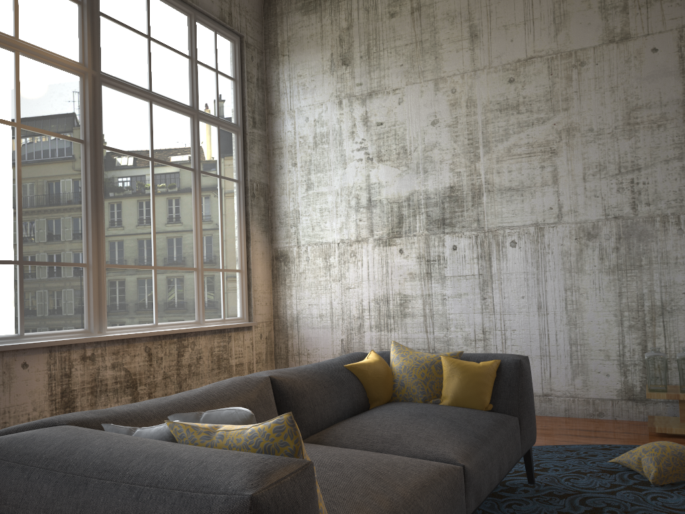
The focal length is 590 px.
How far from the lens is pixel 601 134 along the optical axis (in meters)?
5.57

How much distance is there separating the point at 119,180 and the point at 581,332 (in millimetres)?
4501

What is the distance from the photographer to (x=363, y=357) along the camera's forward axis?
3.88 meters

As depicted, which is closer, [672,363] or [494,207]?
[672,363]

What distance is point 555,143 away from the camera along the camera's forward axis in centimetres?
576

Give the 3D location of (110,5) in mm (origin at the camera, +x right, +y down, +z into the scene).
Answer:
(-2079, -2424, 5318)

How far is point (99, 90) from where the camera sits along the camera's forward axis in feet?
16.8

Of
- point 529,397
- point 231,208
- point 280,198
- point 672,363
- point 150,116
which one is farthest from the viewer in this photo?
point 280,198

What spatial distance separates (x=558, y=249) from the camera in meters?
5.73

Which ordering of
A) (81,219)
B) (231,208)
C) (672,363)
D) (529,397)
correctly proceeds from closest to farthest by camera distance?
(529,397)
(81,219)
(672,363)
(231,208)

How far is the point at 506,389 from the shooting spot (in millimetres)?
3487

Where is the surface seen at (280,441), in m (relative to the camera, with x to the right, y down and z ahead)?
(-0.17, 0.44, 1.59)

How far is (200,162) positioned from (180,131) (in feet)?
1.28

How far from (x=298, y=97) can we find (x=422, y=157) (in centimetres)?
180

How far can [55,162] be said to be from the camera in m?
4.74

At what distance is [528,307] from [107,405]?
3.99m

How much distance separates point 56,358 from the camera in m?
4.58

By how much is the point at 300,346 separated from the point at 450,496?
483 centimetres

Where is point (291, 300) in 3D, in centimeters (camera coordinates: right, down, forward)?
(-61, 30, 712)

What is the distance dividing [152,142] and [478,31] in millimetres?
3482

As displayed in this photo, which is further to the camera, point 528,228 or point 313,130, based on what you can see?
point 313,130

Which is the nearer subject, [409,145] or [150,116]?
[150,116]

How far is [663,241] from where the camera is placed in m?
5.32
